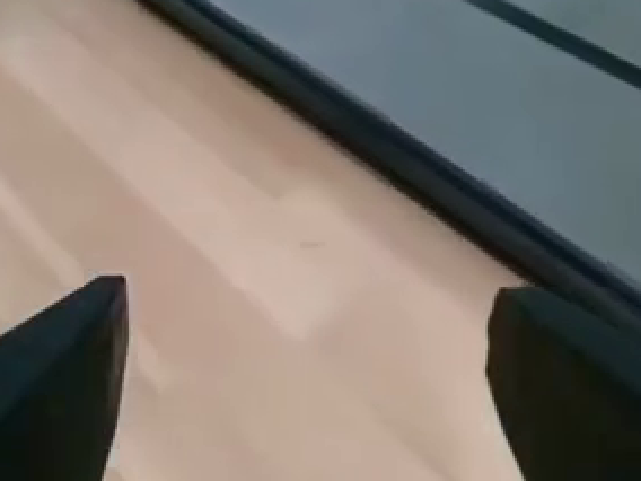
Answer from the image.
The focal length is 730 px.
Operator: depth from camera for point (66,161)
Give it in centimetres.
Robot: 39 centimetres.
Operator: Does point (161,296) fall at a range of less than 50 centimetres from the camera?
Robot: Yes.
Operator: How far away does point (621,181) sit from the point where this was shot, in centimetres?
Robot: That's 155 centimetres.
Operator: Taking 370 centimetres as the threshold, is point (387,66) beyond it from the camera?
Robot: No.
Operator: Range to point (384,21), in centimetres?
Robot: Approximately 183 centimetres.
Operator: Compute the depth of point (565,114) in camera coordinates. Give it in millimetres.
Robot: Estimated at 1661 millimetres.
